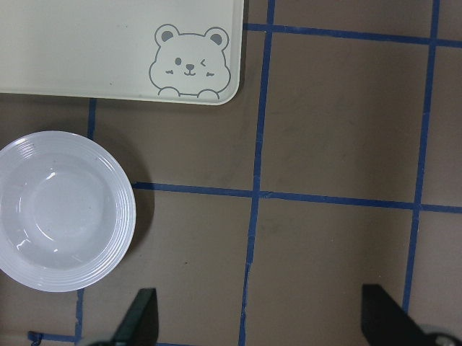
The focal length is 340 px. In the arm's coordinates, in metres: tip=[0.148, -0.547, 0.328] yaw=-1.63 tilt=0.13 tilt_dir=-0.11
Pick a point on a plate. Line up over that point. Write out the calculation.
Plate: at (68, 212)
Spot straight below the gripper: (240, 215)
Gap right in the picture: about -0.250 m
Gap up in the picture: about 0.010 m
Picture right, in the arm's axes = (cos(yaw), sin(yaw)) = (cos(-1.63), sin(-1.63)) = (-0.059, -0.998)
Picture up, in the arm's axes = (-sin(yaw), cos(yaw)) = (0.998, -0.059)
Move = gap right * picture right + gap up * picture up = -0.250 * (-0.059, -0.998) + 0.010 * (0.998, -0.059) = (0.025, 0.249) m
Goal = tip + move = (0.148, -0.547) + (0.025, 0.249) = (0.173, -0.298) m
Distance to move = sqrt(0.025^2 + 0.249^2) = 0.250 m
Already lined up (within 0.02 m)? 0.250 >= 0.02, so no
